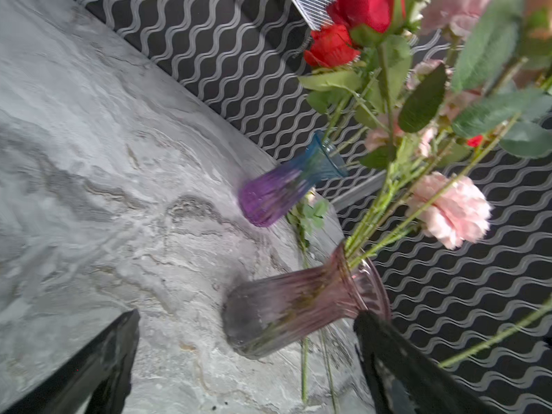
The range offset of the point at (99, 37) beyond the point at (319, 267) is 0.114 m.
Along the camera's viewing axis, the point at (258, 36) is 0.564 m out.
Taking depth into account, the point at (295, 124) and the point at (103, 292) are 0.668 m apart.
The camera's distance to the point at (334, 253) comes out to 0.284 m.
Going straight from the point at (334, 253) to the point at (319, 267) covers 0.031 m.
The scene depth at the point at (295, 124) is 0.756 m.
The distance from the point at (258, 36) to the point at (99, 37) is 0.357 m.
